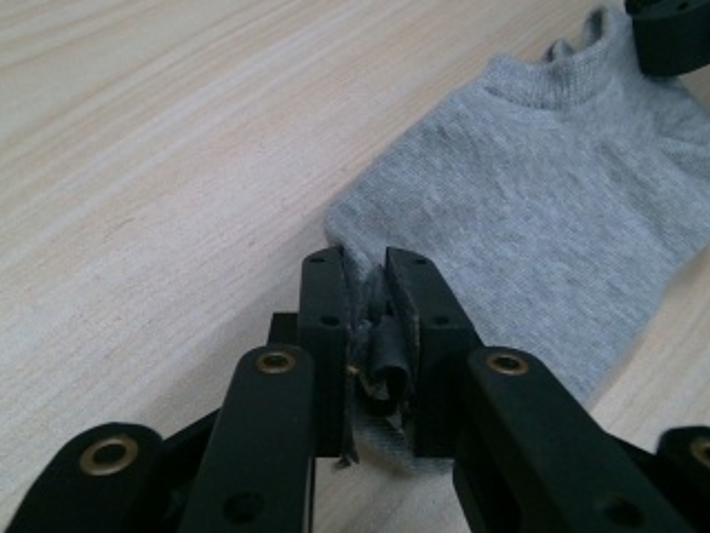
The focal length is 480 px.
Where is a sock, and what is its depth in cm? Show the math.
Pixel: (553, 185)
Endpoints: (429, 116), (627, 350)
Apparent size = sqrt((627 - 429)**2 + (350 - 116)**2) = 307 px
Physical size ~ 7.5 cm
Depth = focal length * physical size / apparent size = 480 * 7.5 / 307 = 11.7 cm
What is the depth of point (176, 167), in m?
0.14
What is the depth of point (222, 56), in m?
0.17
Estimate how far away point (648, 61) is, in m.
0.15
